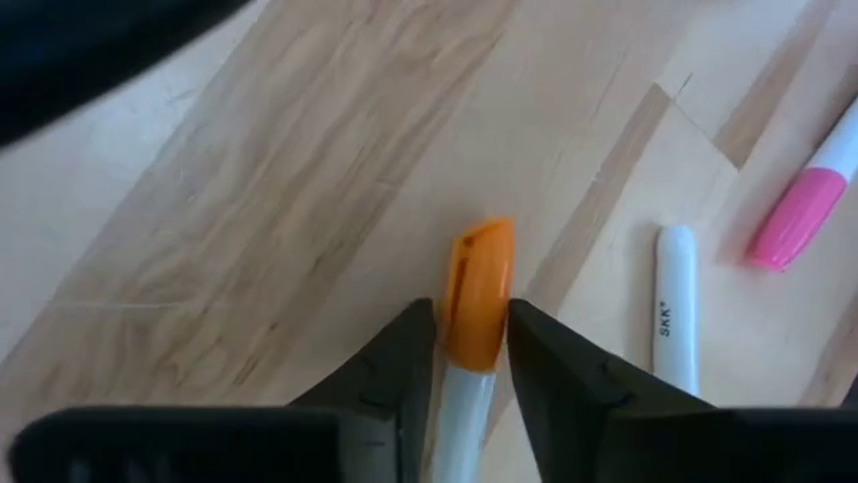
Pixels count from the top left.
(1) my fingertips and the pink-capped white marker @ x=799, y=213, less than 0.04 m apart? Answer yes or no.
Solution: no
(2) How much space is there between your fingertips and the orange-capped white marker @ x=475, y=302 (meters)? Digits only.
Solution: 0.016
